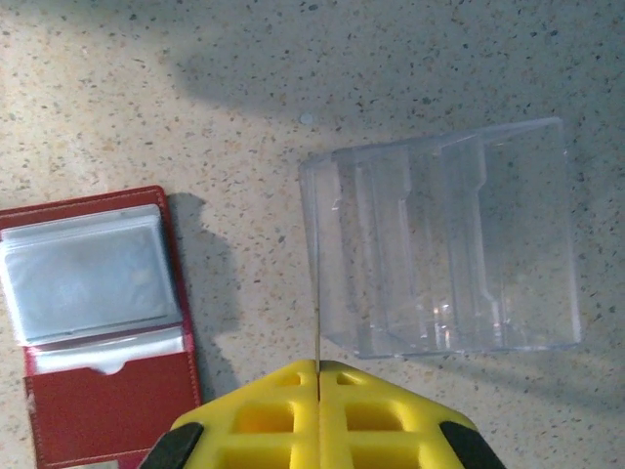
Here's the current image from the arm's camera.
Measured from the camera, the farther of the point at (53, 243) and the point at (373, 416) is the point at (53, 243).
The camera sees the credit card @ (317, 283) at a depth of 0.231m.
The range from the camera to the point at (76, 410) is 0.227m.
The camera depth at the point at (389, 111) is 0.225m.
